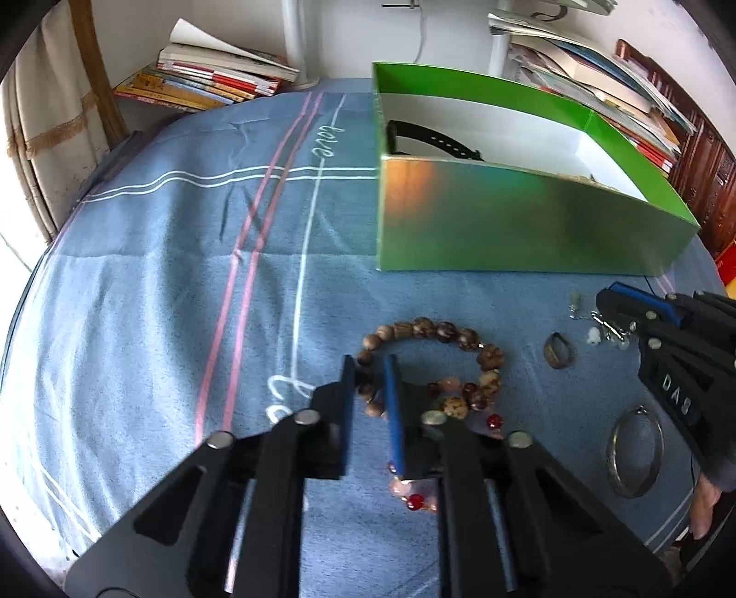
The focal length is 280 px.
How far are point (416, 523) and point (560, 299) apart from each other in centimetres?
15.3

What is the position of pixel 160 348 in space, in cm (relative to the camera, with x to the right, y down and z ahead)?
(-12.1, 3.3, 13.0)

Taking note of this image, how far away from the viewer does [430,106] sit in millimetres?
246

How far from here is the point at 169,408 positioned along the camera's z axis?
113mm

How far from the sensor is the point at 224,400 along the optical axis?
119mm

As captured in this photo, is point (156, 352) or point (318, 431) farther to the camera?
point (156, 352)

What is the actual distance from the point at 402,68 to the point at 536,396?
29.1cm

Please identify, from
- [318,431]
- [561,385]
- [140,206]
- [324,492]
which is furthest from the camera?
[140,206]

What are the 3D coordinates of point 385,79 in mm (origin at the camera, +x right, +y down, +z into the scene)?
(18, -210, 222)

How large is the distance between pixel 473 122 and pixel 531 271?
0.20 meters

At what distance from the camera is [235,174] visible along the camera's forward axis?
0.22 metres

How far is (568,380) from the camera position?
0.405 ft

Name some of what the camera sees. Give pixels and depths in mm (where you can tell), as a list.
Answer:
- dark ring [558, 352]
- brown wooden bead bracelet [441, 335]
- silver bangle [634, 455]
- green box [506, 221]: 123 mm

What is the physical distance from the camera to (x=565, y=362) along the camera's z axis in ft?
0.42

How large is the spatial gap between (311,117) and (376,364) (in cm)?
29.4

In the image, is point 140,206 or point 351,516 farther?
point 140,206

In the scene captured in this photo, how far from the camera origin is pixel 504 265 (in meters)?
0.15

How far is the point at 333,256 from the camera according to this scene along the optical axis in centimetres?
16.8
